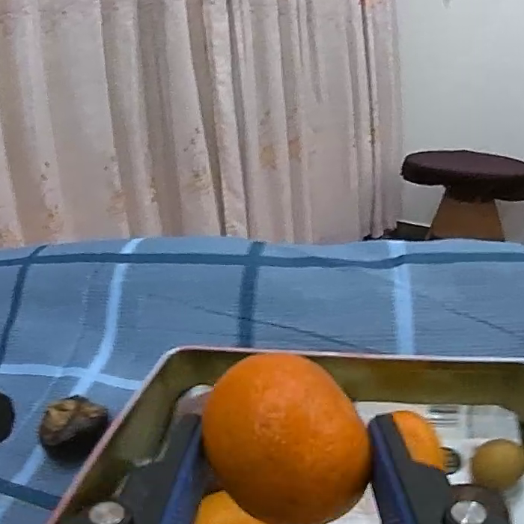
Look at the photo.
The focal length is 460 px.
**If the large orange at (287, 451) is handed over to where the dark lumpy fruit at (74, 417) sits, which way does it travel in the image, left or right?
(1) left
(2) right**
1

**When adding a border on one side to centre the metal tray at (343, 361), which side is left without a border, left or right?
(1) left
(2) right**
1

**If a scanner moves across this frame right to left, which of the large orange at (287, 451) or the small yellow-brown fruit at (498, 464) gets scanned earlier?
(1) the small yellow-brown fruit
(2) the large orange**
1

**Rotate this picture by 180°. Which side is the small yellow-brown fruit at (498, 464) on relative to the dark lumpy fruit at (74, 417), left or right?
(1) left
(2) right**
1

